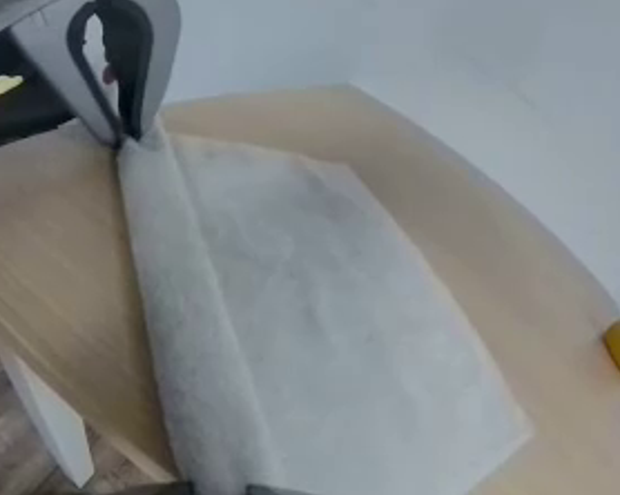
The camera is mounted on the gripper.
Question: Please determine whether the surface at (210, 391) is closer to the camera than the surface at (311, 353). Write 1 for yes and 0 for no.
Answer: 1

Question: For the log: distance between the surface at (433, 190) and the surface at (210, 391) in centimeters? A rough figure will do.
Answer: About 47 centimeters, straight-line.

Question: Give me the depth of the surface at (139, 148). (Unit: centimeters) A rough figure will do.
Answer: It's about 20 centimeters away.

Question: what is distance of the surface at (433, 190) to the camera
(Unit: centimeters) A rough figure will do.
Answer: The depth is 51 centimeters.

